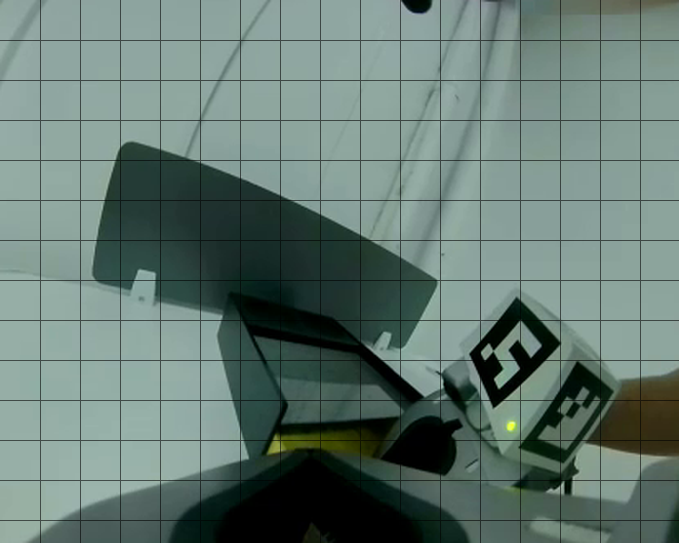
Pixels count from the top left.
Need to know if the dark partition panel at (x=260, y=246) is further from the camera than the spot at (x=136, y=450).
Yes

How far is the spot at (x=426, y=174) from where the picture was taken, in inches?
26.0 in

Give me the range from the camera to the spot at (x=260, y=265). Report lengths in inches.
18.1 in

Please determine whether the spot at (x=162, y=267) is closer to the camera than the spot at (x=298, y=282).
Yes

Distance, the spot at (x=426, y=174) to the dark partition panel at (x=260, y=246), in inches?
19.0 in

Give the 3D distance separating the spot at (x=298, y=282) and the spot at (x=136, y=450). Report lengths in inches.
16.3 in

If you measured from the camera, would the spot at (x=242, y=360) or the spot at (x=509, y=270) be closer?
The spot at (x=242, y=360)

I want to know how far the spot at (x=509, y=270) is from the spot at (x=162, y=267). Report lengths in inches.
38.8 in

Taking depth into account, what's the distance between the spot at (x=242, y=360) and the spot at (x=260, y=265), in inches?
10.2 in

